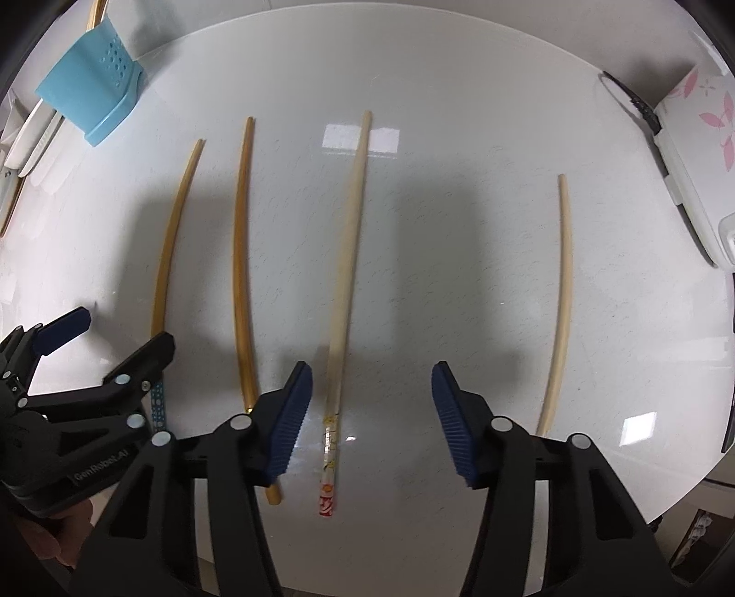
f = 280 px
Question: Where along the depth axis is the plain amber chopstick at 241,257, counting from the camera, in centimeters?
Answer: 13.7 cm

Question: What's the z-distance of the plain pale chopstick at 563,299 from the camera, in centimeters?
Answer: 13.6 cm

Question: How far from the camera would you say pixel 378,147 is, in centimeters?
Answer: 14.9 cm

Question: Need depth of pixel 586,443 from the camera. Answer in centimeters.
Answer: 5.8 cm

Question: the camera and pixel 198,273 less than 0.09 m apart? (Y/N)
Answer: N

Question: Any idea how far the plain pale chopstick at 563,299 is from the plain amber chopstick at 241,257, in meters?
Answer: 0.180 m

